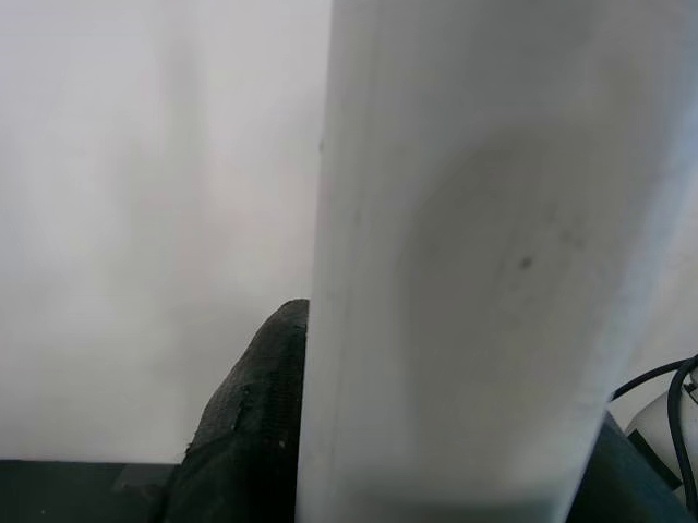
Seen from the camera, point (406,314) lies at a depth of 6 centimetres.
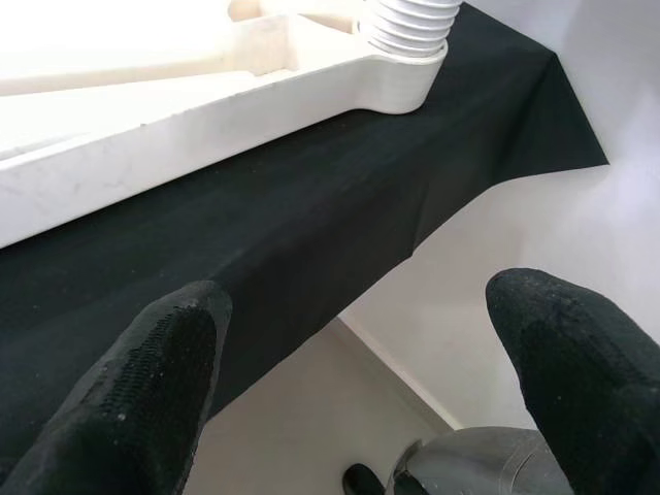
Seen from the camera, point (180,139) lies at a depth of 18 centimetres.
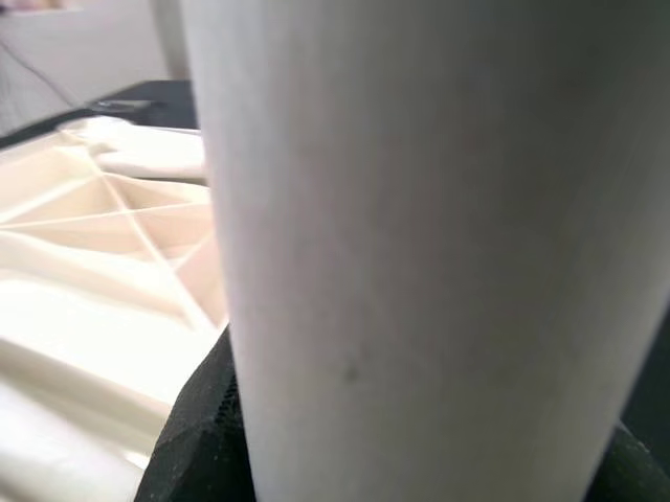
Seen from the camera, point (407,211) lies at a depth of 5 centimetres.
